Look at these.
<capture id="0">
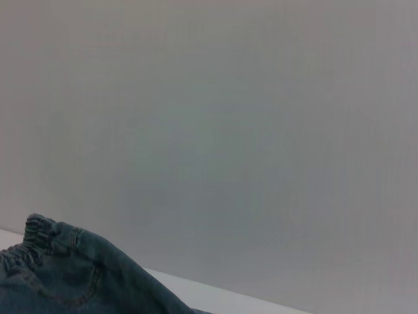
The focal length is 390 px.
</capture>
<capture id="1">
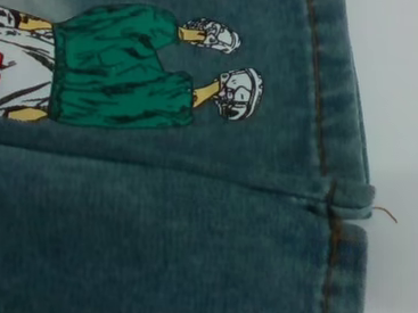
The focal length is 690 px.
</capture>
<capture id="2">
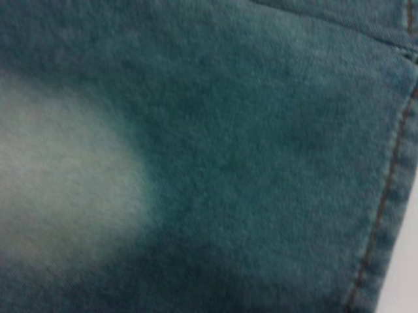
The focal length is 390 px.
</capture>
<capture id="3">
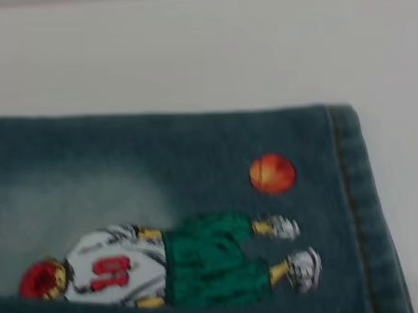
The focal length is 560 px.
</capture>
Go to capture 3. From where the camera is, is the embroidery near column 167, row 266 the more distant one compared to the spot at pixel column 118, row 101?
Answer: No.
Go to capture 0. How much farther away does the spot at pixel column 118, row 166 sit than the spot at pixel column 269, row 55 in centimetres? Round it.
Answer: I'd say 10 cm.
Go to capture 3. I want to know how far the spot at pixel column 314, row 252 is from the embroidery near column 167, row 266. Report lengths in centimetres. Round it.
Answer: It's about 8 cm.
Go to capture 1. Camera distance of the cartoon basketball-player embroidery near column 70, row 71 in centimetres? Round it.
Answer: Roughly 28 cm.
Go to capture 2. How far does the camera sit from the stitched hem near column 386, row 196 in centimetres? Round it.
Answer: 20 cm, roughly.
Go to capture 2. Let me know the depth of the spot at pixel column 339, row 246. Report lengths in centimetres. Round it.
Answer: Roughly 20 cm from the viewpoint.
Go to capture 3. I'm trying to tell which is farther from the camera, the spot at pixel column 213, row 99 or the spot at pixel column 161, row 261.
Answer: The spot at pixel column 213, row 99 is further.
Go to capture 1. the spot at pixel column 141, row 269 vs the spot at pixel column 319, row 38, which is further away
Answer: The spot at pixel column 319, row 38 is the more distant one.
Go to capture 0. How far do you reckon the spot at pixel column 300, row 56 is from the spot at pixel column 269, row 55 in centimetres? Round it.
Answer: Approximately 3 cm.
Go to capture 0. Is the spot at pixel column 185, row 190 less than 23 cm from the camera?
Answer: No.
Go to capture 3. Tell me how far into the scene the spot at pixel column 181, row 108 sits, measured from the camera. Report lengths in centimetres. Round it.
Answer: It's about 38 cm away.
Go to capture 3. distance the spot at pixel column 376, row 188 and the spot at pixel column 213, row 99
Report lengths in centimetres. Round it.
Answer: Straight line: 12 cm.
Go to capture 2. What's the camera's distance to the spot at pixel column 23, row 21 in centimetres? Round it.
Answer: Roughly 20 cm.
